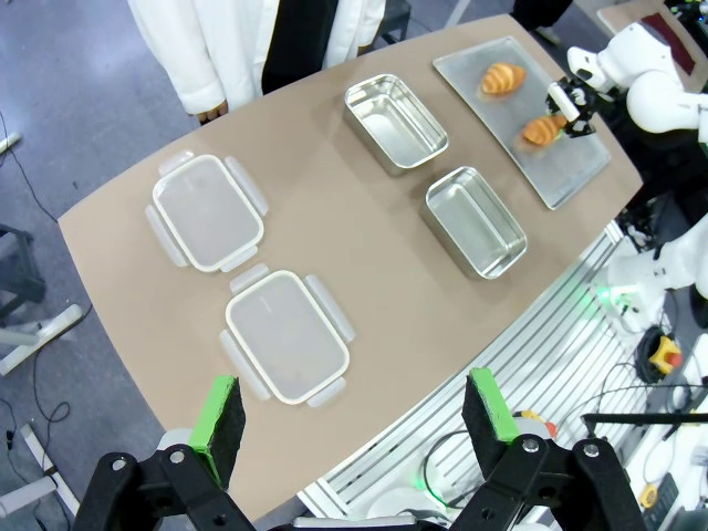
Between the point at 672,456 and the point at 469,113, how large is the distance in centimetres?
108.1

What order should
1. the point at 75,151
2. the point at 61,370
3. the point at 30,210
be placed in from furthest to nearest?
the point at 75,151 → the point at 30,210 → the point at 61,370

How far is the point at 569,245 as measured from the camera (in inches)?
29.40

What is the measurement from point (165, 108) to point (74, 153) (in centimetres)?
47.1

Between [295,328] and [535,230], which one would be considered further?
[535,230]

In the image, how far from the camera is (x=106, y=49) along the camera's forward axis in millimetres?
1589

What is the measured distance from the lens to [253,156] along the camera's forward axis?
652 mm

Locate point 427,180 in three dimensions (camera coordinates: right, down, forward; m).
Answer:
(0.134, -0.164, 0.708)

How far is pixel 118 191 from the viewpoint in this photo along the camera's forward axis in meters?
0.590

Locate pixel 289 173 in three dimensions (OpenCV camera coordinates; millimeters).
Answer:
(-109, -166, 658)

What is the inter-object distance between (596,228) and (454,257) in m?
0.388

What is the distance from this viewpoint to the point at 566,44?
2.163m

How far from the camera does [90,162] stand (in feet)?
4.772

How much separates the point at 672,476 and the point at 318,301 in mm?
1122

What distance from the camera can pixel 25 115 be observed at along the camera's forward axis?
141.6cm

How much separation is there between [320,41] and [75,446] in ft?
5.259

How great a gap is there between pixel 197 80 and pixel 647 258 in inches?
41.65

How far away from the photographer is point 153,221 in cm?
58.7

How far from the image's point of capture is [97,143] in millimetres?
1481

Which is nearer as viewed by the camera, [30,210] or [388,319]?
[388,319]

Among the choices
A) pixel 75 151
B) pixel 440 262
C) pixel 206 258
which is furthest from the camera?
pixel 75 151

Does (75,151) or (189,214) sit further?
(75,151)

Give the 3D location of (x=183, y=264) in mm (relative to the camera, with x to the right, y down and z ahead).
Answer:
(-263, -10, 582)
